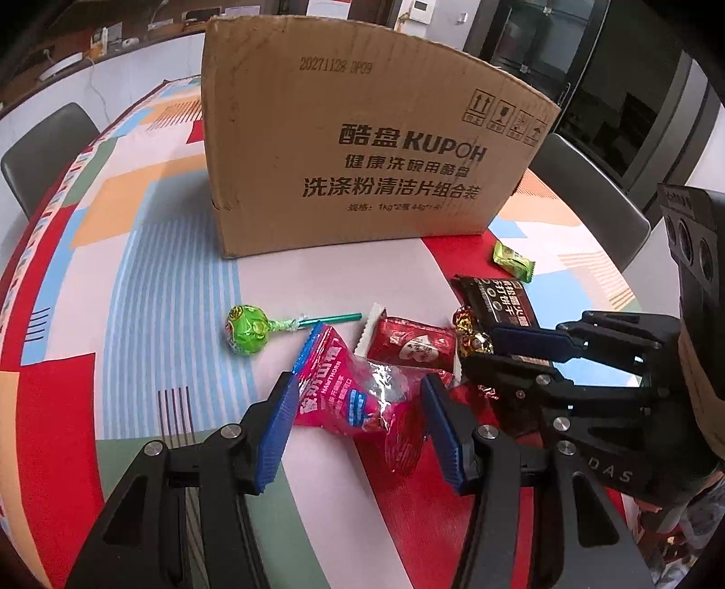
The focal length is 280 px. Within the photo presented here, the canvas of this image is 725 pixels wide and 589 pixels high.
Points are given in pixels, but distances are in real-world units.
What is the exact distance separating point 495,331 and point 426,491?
0.098m

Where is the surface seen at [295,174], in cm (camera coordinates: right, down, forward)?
(-3.3, -7.0, 13.1)

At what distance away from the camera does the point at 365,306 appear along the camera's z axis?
171 millimetres

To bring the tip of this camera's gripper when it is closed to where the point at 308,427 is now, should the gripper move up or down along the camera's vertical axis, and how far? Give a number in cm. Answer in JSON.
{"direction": "down", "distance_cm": 2.3}

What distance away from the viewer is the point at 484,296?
178 mm

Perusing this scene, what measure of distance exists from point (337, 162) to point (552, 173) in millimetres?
626

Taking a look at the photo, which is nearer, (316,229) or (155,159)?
(316,229)

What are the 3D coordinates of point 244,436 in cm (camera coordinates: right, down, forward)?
(-3.5, 3.9, 7.3)

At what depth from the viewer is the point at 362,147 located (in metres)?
0.129

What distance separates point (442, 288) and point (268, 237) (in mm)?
123

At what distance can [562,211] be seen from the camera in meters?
0.367

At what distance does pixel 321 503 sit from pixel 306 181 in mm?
162

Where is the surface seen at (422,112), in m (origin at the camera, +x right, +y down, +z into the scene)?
(0.033, -0.103, 0.117)

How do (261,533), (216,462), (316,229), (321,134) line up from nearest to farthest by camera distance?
(216,462), (261,533), (321,134), (316,229)

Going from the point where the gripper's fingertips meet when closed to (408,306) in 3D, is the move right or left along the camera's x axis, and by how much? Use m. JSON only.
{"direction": "right", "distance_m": 0.032}

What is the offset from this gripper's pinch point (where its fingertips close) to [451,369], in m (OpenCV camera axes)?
(0.051, -0.002, 0.014)

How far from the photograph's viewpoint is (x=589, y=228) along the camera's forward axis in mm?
428

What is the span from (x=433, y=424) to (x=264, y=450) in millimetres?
61

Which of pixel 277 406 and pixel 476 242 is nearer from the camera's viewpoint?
pixel 277 406

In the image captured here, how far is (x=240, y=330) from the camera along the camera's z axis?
123 mm

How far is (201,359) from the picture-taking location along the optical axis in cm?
13.1

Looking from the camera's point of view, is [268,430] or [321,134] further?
[321,134]

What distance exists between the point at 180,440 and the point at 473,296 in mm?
199

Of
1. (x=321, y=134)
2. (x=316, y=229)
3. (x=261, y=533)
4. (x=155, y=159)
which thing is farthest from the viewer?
(x=155, y=159)

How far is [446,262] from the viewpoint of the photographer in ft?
0.689

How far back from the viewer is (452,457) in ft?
0.239

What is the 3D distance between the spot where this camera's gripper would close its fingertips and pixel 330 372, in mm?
20
